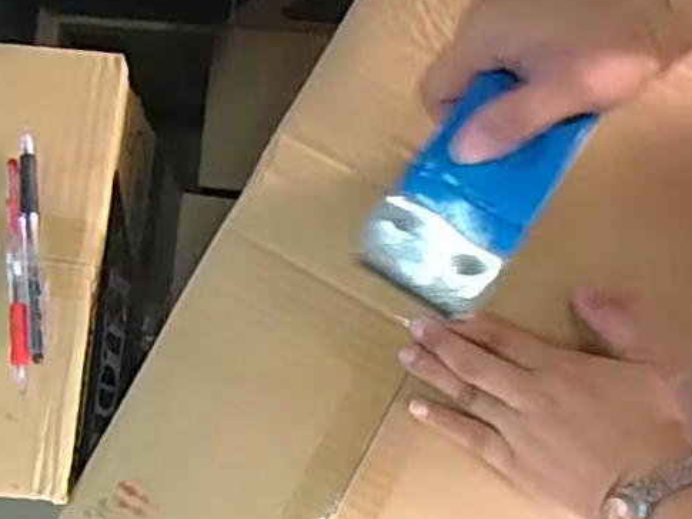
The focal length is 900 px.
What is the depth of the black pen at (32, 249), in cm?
51.5
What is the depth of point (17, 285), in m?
0.509
